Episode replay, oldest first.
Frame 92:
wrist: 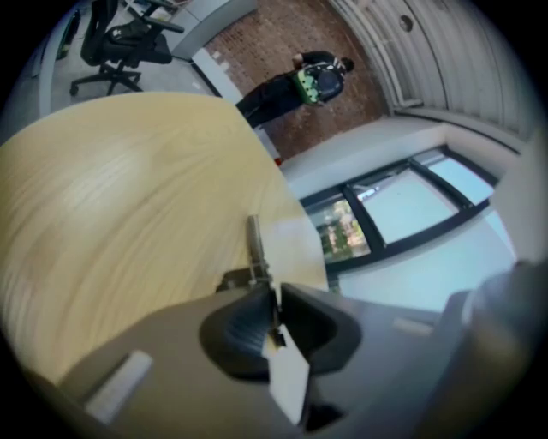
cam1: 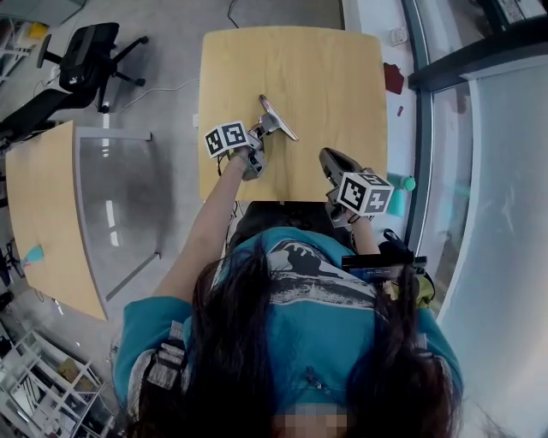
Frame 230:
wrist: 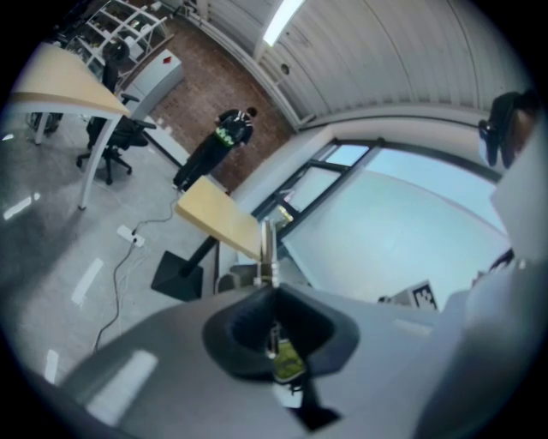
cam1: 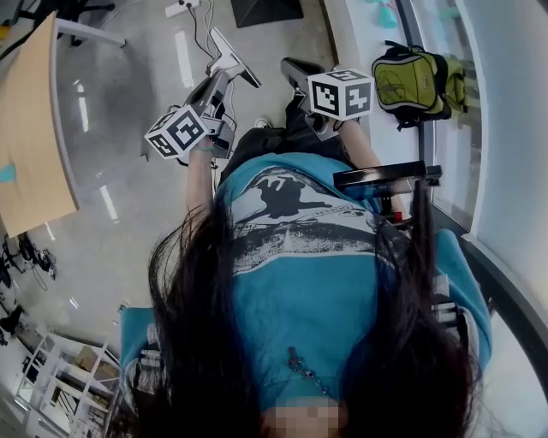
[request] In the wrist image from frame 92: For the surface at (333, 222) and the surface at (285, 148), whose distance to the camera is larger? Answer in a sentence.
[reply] Of the two, the surface at (333, 222) and the surface at (285, 148), the farther is the surface at (285, 148).
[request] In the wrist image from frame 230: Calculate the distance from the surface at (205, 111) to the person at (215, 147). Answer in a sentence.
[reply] The real-world distance between the surface at (205, 111) and the person at (215, 147) is approximately 1.33 m.
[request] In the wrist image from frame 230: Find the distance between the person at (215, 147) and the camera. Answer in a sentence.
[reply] The distance from the camera to the person at (215, 147) is 1.71 m.
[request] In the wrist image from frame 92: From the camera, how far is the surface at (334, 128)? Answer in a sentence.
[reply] Measured from the camera, the surface at (334, 128) is 1.85 m away.
